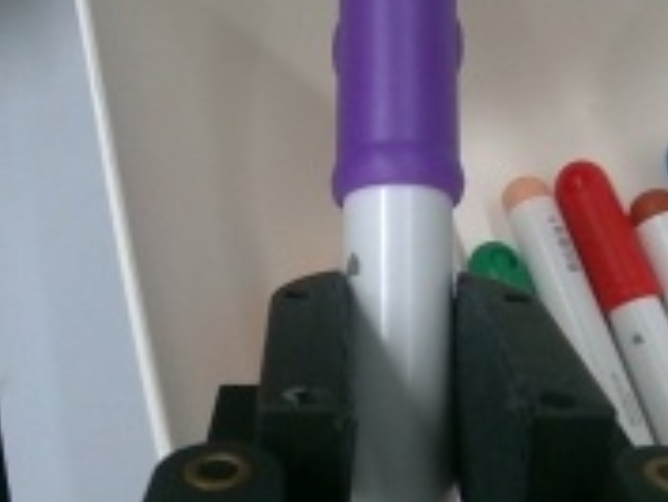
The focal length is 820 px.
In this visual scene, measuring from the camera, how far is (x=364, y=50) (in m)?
0.114

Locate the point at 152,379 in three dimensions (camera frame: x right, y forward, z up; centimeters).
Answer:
(-2.3, 10.4, -1.7)

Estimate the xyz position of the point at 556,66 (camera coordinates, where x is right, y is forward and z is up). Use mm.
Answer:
(66, 248, 55)

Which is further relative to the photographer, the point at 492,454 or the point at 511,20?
the point at 511,20

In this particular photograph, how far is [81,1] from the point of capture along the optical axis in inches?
5.25

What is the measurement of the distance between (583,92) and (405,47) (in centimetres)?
15.9

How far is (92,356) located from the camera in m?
0.275

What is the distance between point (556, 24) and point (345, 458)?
18.8 centimetres

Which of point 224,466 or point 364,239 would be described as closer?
point 224,466

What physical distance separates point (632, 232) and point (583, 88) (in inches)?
1.93

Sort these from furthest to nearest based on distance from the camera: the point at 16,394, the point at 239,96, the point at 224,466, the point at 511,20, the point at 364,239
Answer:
the point at 16,394 → the point at 511,20 → the point at 239,96 → the point at 364,239 → the point at 224,466

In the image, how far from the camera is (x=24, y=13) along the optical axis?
331mm

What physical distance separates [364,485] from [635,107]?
0.197 metres

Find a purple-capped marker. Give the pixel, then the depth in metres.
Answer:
[394, 111], 0.107 metres

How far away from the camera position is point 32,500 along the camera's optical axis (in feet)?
0.859

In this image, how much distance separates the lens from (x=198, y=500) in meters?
0.066

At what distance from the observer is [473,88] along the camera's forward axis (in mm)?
248

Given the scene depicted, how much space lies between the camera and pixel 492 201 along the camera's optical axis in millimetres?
258
